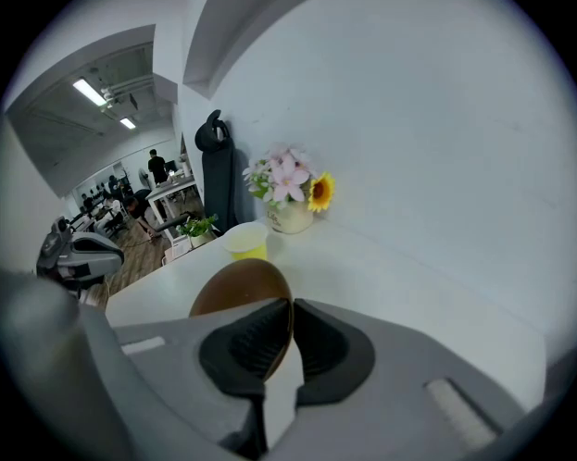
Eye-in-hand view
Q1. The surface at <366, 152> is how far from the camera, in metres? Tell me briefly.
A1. From the lens, the surface at <366, 152> is about 0.212 metres away.

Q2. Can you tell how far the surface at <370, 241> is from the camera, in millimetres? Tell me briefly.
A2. In this image, the depth of the surface at <370, 241> is roughly 277 millimetres.

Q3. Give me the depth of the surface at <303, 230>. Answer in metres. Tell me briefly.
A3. From the viewpoint of this photo, the surface at <303, 230> is 0.338 metres away.

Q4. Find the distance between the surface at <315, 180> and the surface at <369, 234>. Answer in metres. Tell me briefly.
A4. The surface at <369, 234> lies at a distance from the surface at <315, 180> of about 0.167 metres.

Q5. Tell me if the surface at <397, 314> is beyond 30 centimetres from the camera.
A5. No

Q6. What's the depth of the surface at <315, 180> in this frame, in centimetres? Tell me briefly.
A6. The estimated depth of the surface at <315, 180> from the camera is 26.1 centimetres.

